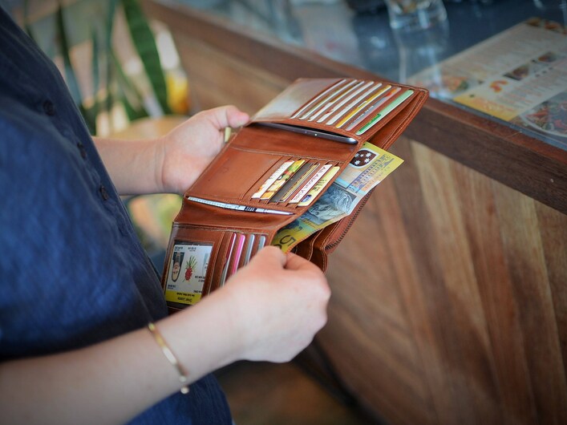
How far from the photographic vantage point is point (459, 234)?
3.59 feet

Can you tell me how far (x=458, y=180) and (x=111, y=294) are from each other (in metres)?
0.63

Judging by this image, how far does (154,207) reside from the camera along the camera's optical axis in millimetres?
2345

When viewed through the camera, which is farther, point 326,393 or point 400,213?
point 326,393

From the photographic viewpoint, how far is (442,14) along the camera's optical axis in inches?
49.0

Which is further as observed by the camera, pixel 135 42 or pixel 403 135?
pixel 135 42

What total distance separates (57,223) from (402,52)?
814 millimetres

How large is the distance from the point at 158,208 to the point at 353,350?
0.94 meters

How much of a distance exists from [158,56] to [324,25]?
1029 mm

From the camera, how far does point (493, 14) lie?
116 cm

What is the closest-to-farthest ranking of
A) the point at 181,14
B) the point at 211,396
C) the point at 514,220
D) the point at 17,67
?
1. the point at 17,67
2. the point at 211,396
3. the point at 514,220
4. the point at 181,14

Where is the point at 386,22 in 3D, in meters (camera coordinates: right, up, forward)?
(0.22, 0.41, 1.33)

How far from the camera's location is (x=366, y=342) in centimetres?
172

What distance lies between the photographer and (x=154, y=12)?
2098 millimetres

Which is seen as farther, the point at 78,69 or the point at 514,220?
the point at 78,69

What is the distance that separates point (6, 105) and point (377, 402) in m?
1.52

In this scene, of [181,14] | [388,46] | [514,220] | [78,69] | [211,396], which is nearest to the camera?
[211,396]

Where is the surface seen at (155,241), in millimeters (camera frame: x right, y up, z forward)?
(-451, -104, 2184)

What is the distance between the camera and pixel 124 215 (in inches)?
29.1

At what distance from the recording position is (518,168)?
842 millimetres

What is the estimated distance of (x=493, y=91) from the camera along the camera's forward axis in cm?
95

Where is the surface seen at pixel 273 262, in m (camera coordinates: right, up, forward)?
(-0.01, -0.05, 0.63)

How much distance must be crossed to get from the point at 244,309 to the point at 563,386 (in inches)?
28.1
